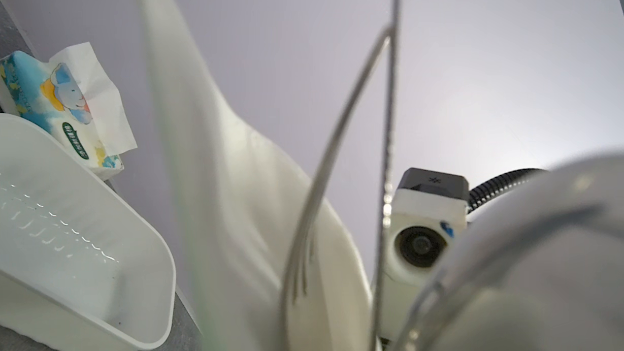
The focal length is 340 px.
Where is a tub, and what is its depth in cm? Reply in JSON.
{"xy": [28, 235], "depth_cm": 35.3}
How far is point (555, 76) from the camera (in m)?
0.65
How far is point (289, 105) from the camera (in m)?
0.61
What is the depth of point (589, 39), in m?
0.64
